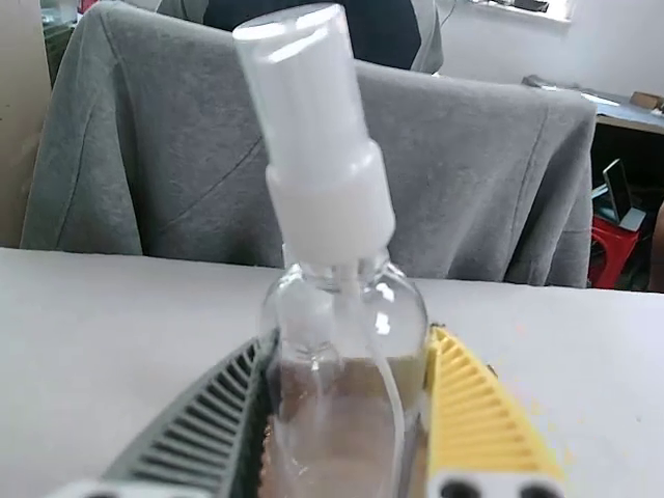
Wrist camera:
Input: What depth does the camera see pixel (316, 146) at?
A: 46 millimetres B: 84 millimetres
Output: B
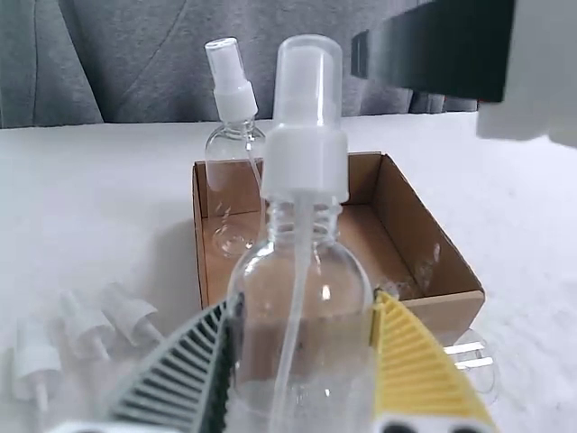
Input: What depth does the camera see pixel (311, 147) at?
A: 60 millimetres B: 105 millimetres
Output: B
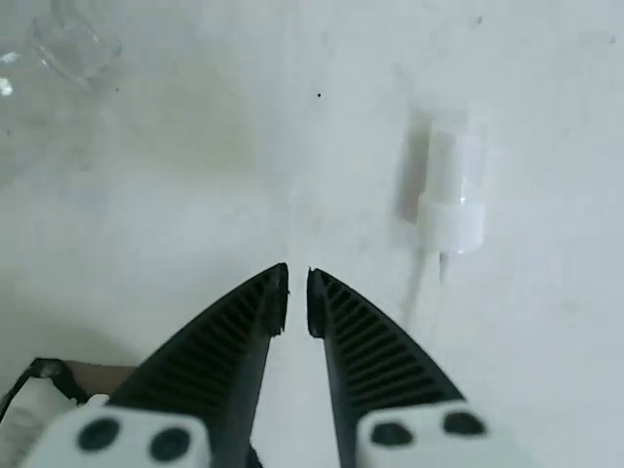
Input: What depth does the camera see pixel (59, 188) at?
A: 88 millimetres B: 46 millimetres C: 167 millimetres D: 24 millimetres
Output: C
